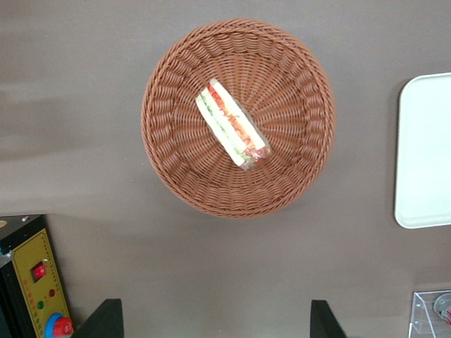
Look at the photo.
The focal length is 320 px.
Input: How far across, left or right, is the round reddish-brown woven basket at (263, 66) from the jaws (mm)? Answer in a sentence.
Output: To be in line with the round reddish-brown woven basket, the fingertips should slide 46 millimeters right.
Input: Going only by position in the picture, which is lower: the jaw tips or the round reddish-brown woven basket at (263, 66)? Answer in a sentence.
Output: In the picture, the jaw tips appear lower than the round reddish-brown woven basket at (263, 66).
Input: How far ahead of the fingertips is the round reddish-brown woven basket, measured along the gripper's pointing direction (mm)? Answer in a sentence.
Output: Measured along the approach axis, the fingertips are short of the round reddish-brown woven basket by 370 millimeters.
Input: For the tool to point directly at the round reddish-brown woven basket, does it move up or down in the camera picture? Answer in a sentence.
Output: In this camera frame, the fingers aim at the round reddish-brown woven basket once they move up.
